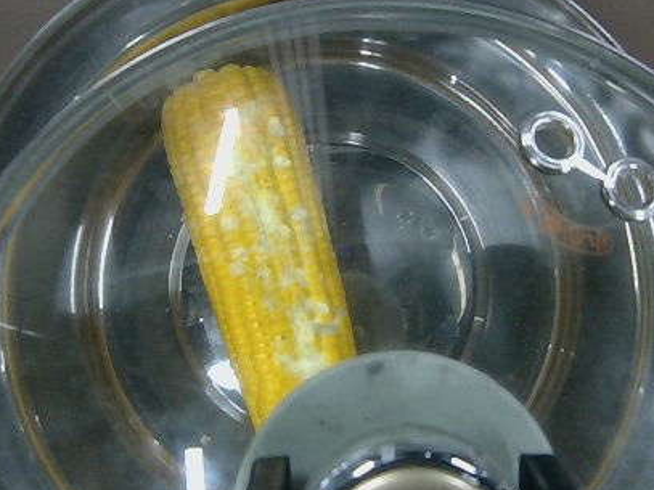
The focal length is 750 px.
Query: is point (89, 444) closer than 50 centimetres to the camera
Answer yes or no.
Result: yes
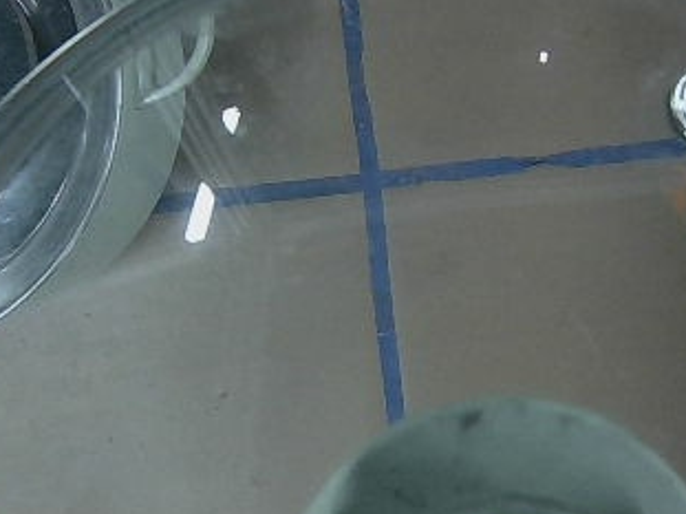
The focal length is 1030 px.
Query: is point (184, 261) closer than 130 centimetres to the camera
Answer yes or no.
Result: yes
